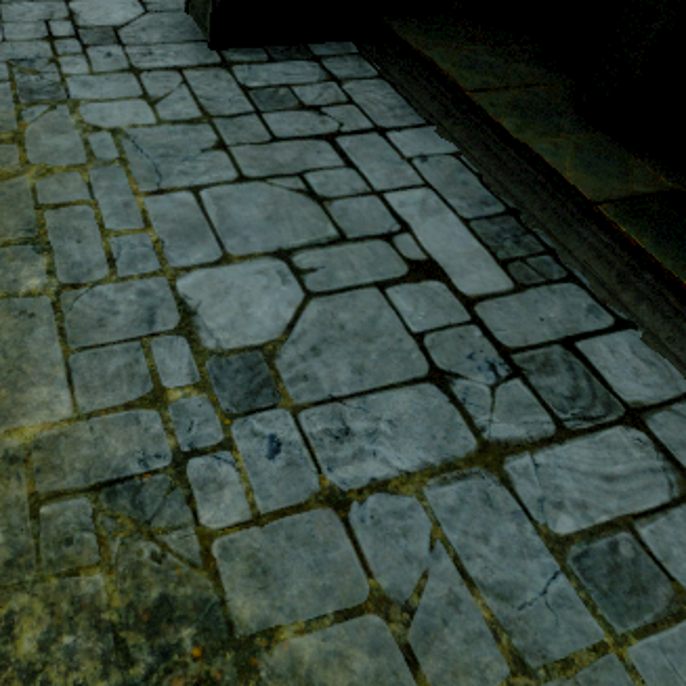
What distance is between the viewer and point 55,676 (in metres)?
2.63

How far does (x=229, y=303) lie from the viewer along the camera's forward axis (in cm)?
406

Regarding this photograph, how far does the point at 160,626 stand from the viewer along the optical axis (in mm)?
2837

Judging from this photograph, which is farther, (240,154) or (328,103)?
(328,103)

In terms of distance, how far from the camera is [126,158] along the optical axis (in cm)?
481

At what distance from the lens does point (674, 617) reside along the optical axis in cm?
344

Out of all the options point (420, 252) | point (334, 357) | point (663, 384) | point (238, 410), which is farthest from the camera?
point (420, 252)

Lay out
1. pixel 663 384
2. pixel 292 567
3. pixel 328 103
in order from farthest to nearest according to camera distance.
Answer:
pixel 328 103 > pixel 663 384 > pixel 292 567

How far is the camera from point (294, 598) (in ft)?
10.0

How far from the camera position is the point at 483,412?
13.0 feet

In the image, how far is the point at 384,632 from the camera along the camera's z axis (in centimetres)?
307

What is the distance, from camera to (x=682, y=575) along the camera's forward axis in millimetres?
3584

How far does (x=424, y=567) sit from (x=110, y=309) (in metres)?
2.15

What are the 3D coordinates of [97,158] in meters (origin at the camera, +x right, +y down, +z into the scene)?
(-1.87, -1.40, 4.73)

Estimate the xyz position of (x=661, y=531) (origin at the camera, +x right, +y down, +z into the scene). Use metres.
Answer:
(1.48, 0.86, 3.72)

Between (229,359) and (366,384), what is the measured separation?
2.54 ft

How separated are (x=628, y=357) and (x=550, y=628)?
187cm

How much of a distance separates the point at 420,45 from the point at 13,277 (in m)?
4.50

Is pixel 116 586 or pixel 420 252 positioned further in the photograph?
pixel 420 252

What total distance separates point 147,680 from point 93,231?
2674 mm

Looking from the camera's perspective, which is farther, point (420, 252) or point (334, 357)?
point (420, 252)

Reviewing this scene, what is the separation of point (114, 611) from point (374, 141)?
4143 millimetres

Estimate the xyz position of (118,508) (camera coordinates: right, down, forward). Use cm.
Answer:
(-105, 75, 310)
